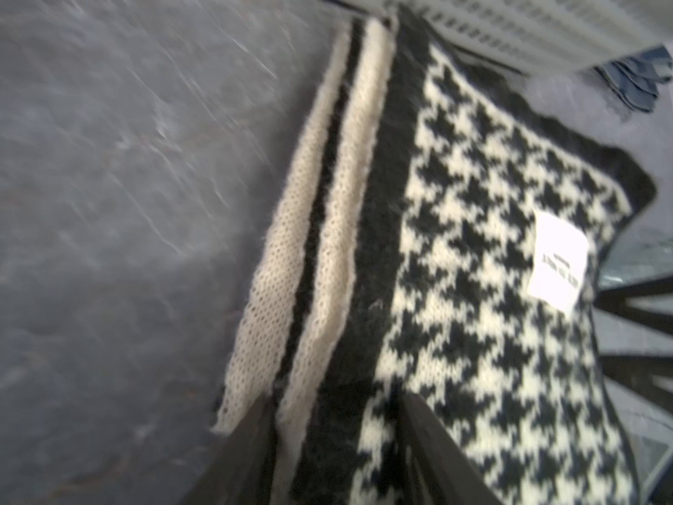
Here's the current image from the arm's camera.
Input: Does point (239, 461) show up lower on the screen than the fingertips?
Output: Yes.
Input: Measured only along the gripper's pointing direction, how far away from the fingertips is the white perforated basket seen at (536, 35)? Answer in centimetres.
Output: 13.8 cm.
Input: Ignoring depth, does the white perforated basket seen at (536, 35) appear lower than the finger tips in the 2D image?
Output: No.
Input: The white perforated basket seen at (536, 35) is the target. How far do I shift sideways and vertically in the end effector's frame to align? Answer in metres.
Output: Right 0.120 m, up 0.118 m.
